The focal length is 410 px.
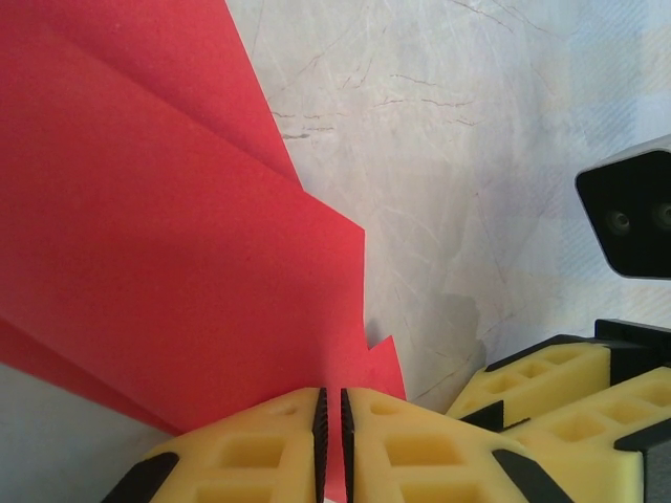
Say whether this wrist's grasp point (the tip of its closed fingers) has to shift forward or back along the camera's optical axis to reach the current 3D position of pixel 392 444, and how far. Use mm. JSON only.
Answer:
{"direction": "back", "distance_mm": 24}

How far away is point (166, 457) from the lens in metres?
0.062

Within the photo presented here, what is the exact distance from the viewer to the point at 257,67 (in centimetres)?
8.1

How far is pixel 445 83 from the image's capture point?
125mm

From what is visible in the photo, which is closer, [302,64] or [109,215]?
[109,215]

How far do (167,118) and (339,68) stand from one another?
0.046m

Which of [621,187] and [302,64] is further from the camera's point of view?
[621,187]

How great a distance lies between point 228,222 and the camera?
0.076m

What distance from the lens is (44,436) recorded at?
6.1 cm

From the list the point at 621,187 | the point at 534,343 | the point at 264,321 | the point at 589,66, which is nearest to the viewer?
the point at 264,321

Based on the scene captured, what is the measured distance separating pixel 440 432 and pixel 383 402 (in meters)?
0.014

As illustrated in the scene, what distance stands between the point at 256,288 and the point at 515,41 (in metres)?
0.143

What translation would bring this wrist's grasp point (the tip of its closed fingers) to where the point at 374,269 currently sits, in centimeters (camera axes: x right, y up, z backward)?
(1.1, 3.1, -1.6)

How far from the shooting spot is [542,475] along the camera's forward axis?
0.057 m

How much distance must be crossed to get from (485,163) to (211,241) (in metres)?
0.109

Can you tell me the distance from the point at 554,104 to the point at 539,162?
31 mm

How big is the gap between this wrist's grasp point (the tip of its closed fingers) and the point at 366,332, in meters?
0.023

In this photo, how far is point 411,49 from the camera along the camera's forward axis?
11.3 centimetres

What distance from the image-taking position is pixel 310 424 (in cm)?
7.2

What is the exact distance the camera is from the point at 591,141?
0.224m

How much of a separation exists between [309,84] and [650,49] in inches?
13.05

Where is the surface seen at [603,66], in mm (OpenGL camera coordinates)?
(153, 104, -227)

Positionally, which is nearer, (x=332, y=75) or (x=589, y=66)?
(x=332, y=75)

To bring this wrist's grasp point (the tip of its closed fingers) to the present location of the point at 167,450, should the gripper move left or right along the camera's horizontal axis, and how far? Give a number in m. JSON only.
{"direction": "left", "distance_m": 0.026}

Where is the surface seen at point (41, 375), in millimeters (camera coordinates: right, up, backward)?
(-43, -18, -60)

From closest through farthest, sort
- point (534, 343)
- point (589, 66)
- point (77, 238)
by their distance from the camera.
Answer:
1. point (77, 238)
2. point (534, 343)
3. point (589, 66)

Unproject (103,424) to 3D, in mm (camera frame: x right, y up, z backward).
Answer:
(-37, -28, -66)
